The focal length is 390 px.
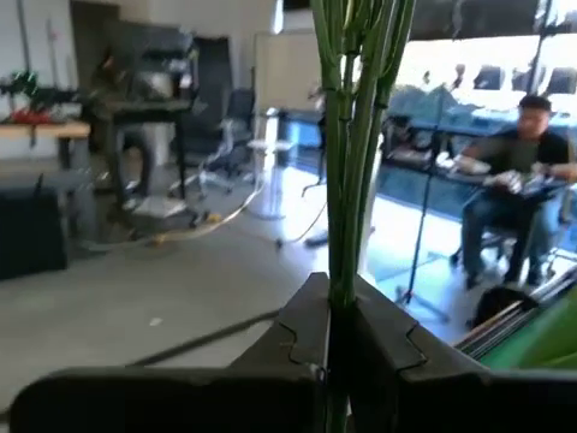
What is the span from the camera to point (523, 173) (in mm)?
2068

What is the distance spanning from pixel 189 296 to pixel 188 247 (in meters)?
0.756

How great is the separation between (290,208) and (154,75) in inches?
75.49

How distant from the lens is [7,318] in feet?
6.795

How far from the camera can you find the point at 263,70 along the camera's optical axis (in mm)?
4446

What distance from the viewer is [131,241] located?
3073 millimetres

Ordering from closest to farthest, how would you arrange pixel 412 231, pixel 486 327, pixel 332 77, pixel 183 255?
pixel 332 77 → pixel 486 327 → pixel 183 255 → pixel 412 231

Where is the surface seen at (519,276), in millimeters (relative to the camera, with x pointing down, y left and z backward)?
(363, -1412, -2305)

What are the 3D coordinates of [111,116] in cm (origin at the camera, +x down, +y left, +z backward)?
(-68.7, 121.1, -270.2)

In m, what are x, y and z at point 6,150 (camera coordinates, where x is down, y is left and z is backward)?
(-0.425, 1.829, -2.574)

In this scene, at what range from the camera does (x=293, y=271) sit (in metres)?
2.743

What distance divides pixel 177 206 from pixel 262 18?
100.94 inches

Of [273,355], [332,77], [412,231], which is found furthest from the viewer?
[412,231]

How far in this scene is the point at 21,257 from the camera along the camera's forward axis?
246.5 centimetres

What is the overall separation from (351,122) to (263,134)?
4.631 meters

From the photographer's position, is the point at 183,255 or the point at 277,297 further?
the point at 183,255

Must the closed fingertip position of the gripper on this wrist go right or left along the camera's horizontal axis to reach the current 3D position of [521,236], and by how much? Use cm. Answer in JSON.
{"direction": "right", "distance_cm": 135.0}

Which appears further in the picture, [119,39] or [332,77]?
[119,39]

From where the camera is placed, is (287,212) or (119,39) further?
(287,212)

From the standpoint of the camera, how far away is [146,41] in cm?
258.1

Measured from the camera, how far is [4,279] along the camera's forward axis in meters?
2.439

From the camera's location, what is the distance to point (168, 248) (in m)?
3.018

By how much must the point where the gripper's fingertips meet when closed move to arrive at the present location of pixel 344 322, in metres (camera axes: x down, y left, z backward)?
(0.004, 0.001, 0.023)

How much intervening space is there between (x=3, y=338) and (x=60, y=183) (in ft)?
3.536

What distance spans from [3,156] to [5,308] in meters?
1.034

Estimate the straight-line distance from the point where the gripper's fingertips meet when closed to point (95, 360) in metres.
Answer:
2.001

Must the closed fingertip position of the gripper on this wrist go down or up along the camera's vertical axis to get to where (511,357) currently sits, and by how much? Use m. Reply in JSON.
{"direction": "down", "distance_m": 0.156}
